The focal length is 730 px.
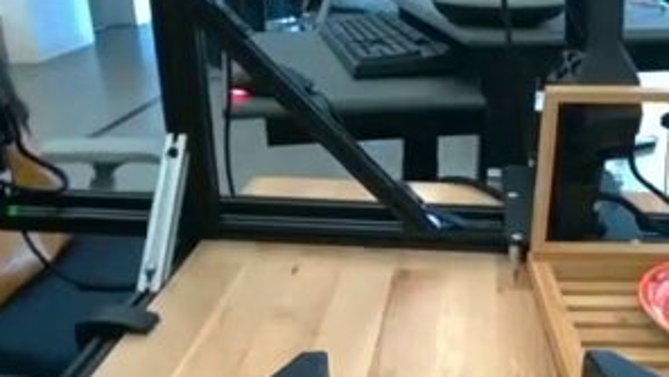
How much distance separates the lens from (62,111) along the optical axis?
3.884 m

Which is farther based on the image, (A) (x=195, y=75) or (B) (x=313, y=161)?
(B) (x=313, y=161)

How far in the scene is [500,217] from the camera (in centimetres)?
72.9

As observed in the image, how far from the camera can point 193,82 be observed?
68.8cm

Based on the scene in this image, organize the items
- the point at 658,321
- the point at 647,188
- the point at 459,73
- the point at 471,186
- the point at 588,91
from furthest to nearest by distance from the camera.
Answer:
the point at 459,73 > the point at 471,186 > the point at 647,188 > the point at 588,91 > the point at 658,321

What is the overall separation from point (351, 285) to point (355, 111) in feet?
1.278

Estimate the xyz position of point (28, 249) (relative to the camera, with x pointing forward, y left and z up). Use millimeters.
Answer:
(1281, 514, -106)

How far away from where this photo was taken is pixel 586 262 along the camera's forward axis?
62.0 cm

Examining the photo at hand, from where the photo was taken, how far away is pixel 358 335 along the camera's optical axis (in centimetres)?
56.6

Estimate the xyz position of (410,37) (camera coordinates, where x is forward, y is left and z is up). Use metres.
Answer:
(1.221, -0.126, 0.244)

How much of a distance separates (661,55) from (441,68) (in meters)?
0.319

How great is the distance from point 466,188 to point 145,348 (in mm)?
429

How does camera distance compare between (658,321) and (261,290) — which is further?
(261,290)

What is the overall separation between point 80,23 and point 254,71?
5.235 m

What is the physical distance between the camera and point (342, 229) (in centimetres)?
71.9

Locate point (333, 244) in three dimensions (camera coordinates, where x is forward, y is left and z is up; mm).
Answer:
(721, 0, -56)

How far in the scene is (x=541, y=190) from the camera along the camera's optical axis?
2.039ft

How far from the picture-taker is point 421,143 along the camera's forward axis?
1.018 metres

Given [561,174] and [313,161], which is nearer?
[561,174]

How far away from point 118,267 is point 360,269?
65.9 centimetres

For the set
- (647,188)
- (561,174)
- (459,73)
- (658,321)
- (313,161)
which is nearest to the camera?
(658,321)

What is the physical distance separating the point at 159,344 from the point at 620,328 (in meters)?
0.354

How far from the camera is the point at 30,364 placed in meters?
1.078
